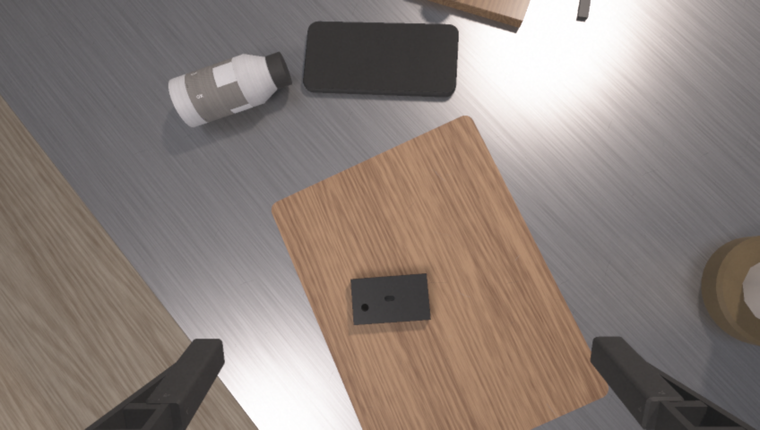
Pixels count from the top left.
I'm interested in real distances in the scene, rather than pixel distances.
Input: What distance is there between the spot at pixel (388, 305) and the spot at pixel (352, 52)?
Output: About 23.4 cm
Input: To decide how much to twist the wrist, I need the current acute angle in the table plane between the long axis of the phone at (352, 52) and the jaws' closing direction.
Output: About 4°
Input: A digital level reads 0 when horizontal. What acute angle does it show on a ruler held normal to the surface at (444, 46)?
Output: About 90°
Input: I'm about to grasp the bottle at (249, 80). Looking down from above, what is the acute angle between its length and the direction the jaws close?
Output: About 18°
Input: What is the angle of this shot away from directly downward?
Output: About 8°
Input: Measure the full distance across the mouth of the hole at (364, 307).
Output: About 0.7 cm
